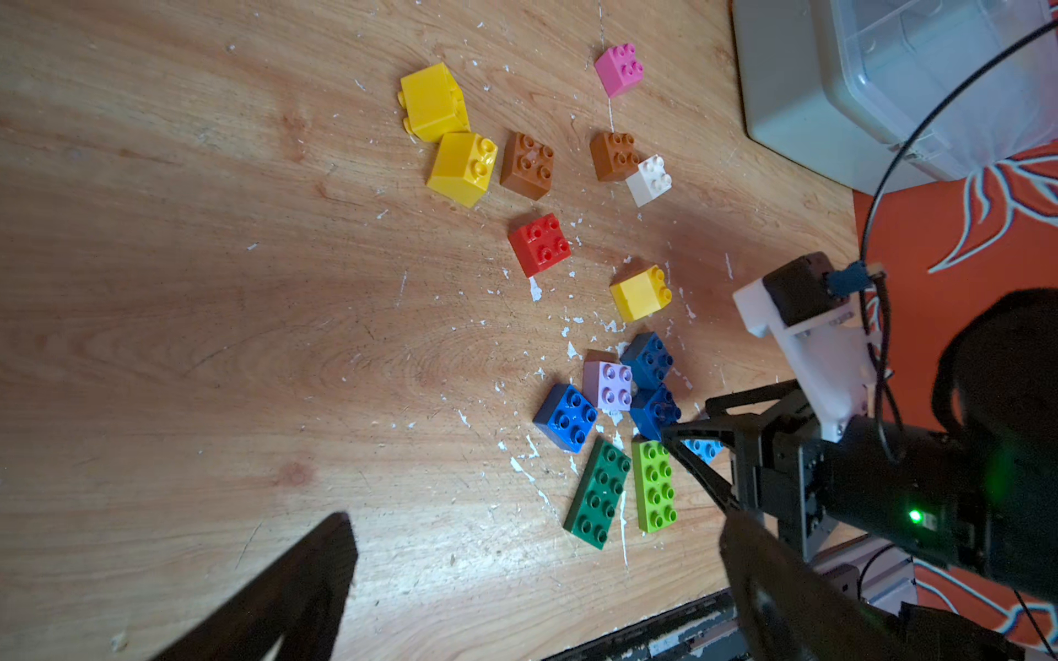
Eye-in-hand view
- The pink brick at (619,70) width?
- 3.7cm
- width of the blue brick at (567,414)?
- 3.8cm
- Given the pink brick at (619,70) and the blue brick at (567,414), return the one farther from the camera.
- The pink brick
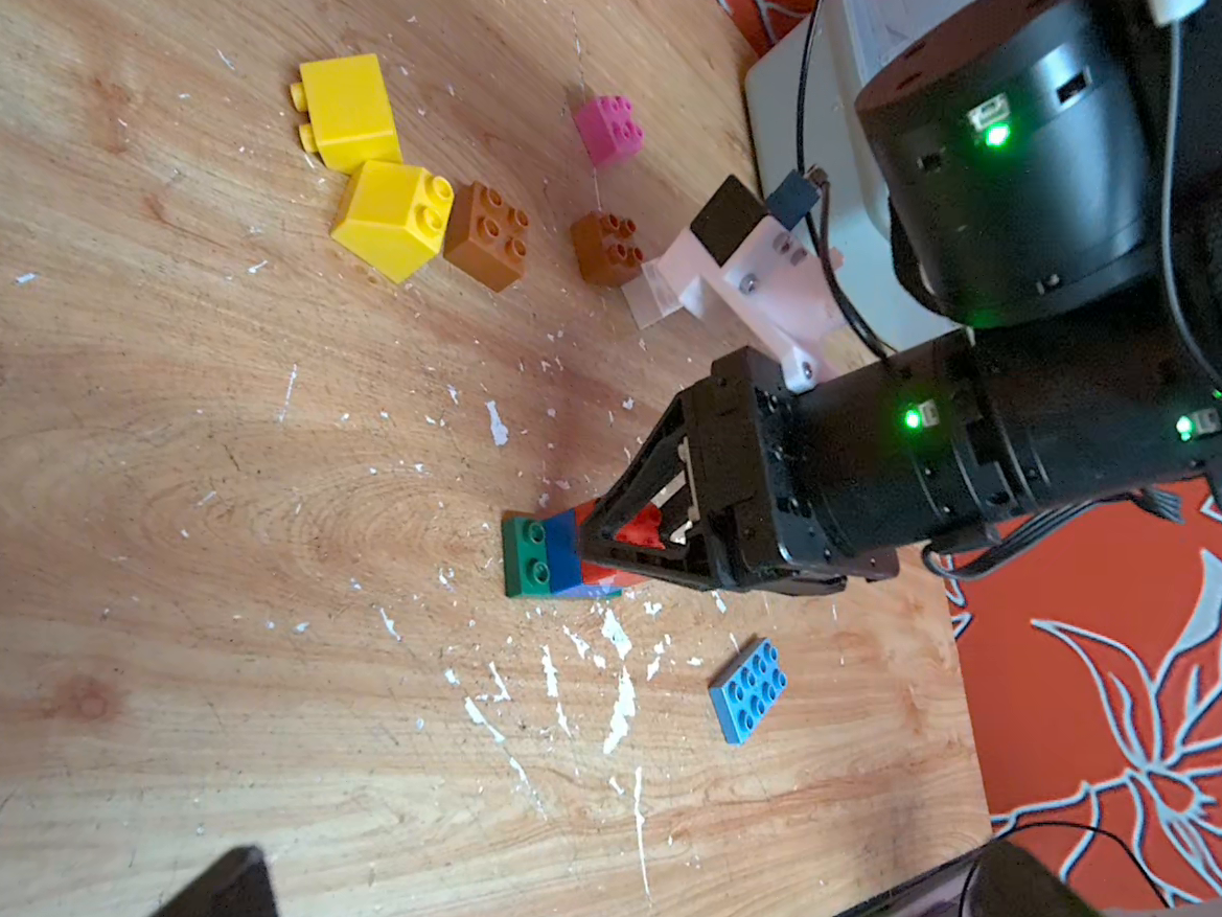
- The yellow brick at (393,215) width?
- 4.0cm
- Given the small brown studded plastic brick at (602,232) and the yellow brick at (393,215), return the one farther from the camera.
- The small brown studded plastic brick
